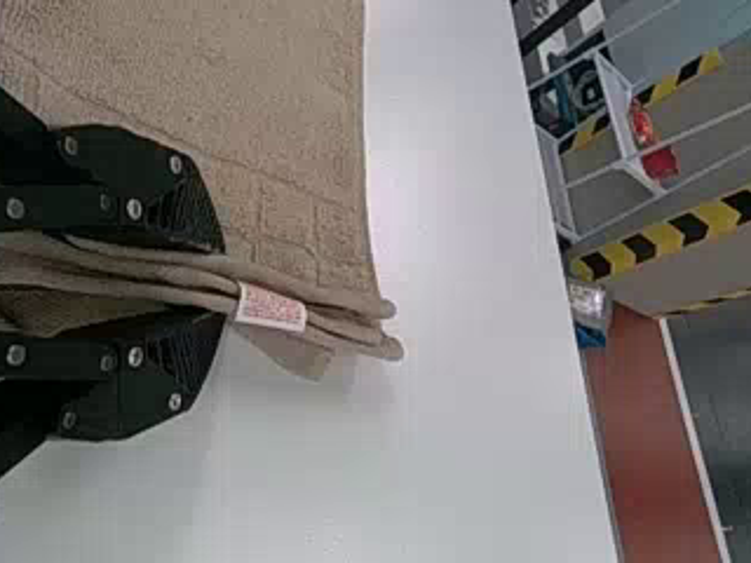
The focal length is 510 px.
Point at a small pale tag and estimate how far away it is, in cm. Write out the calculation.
Position in the image: (266, 310)
Endpoints: (239, 302), (306, 315)
Apparent size = √((306 - 239)² + (315 - 302)²) = 68 px
Physical size ≈ 3.1 cm
Depth = focal length × physical size / apparent size = 510 × 3.1 / 68 = 23.2 cm
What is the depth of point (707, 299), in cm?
240.3
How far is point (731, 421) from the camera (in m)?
3.00
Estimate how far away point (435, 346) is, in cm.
30.1
